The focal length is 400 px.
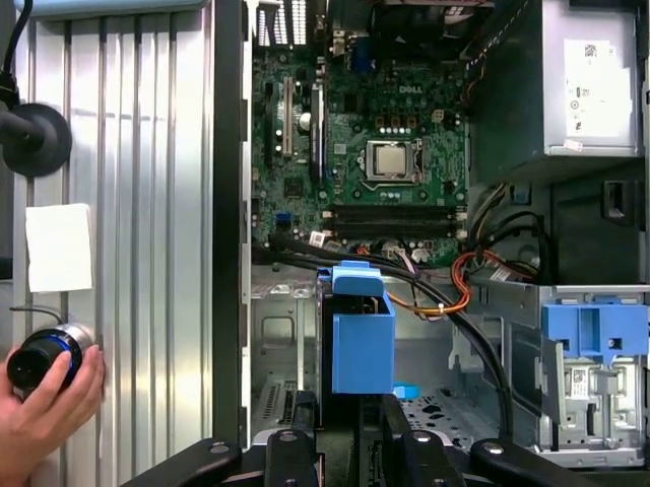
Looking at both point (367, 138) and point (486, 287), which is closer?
point (486, 287)

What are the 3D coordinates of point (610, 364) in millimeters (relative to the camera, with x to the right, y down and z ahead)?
(224, 91, 312)

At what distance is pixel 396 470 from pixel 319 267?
0.880ft

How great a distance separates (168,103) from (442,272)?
0.368 metres

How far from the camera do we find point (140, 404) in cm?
45.3

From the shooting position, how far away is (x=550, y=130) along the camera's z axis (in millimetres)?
318

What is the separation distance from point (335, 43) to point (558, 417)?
1.320 ft

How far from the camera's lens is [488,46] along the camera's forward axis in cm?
41.7

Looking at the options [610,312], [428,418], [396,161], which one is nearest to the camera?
[610,312]

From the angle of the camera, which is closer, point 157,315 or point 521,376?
point 521,376

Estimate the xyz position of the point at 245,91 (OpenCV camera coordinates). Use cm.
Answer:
(-6.0, -11.7, 29.8)

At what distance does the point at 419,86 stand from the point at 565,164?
0.603ft

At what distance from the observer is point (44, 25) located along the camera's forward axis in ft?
1.493

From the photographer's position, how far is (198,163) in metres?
0.459

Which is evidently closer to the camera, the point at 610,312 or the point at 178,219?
the point at 610,312

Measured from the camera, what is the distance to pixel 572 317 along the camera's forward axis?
302mm

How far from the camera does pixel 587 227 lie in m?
0.404

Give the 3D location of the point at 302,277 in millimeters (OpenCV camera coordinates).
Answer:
(-26, 33, 456)

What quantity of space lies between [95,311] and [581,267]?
53.1 cm

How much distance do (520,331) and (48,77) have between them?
1.849ft

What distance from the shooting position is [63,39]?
0.456 metres

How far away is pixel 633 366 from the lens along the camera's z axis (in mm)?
312

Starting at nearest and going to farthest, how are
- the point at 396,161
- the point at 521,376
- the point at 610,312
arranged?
the point at 610,312 → the point at 521,376 → the point at 396,161
